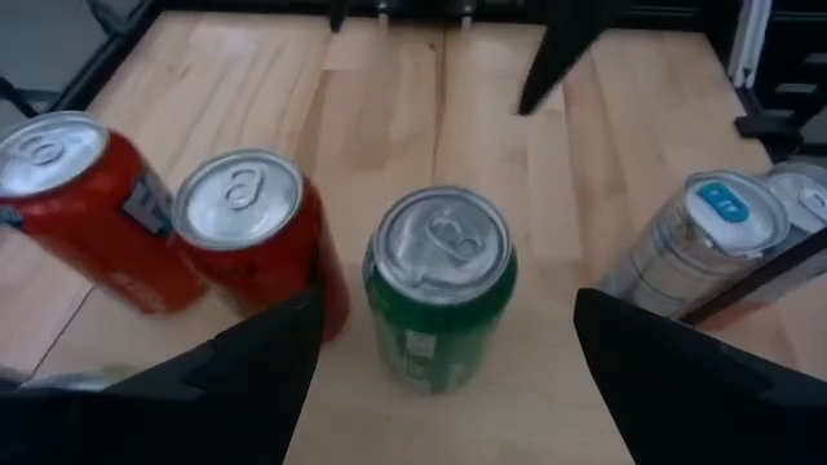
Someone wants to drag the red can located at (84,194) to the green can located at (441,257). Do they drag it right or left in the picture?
right
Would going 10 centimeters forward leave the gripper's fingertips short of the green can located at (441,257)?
No.
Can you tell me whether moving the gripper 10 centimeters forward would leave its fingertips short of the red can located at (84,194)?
No.
